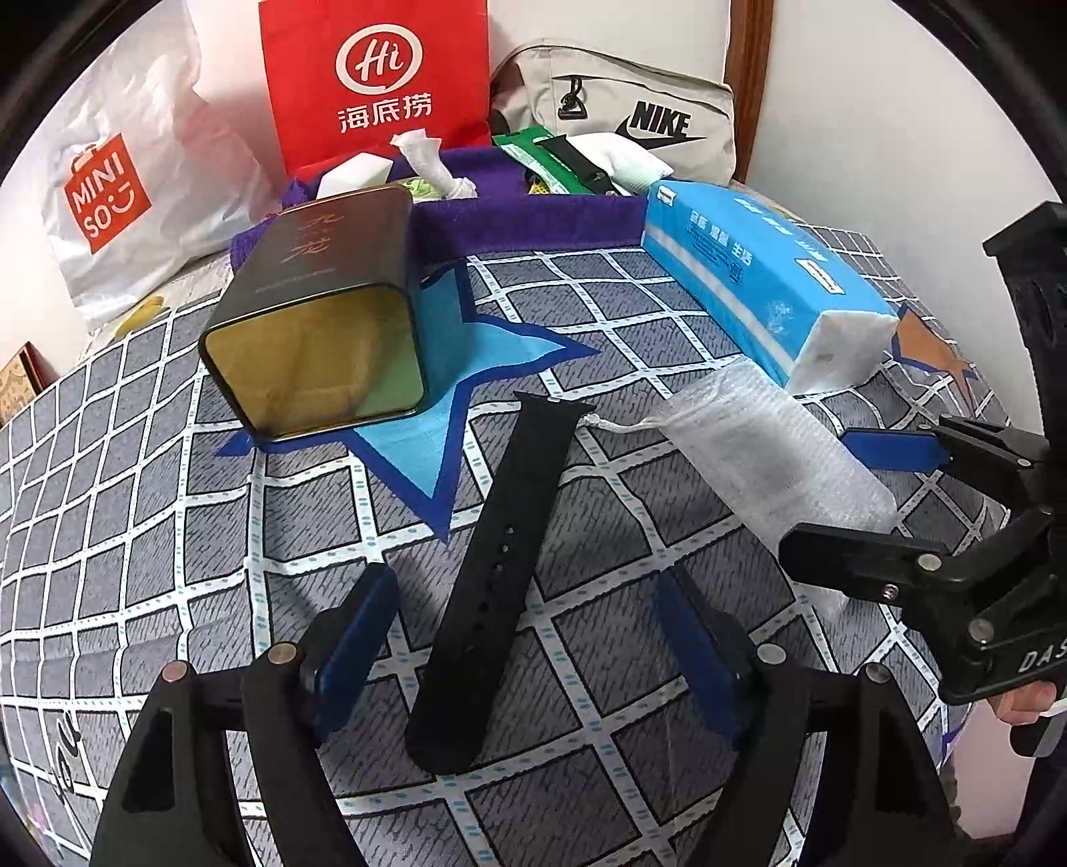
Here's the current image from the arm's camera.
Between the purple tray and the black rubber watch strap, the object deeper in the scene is the purple tray.
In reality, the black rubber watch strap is 2.1 cm wide.
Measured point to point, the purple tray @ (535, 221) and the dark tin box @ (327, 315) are 16.8 cm apart.
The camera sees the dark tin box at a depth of 11.3 cm.
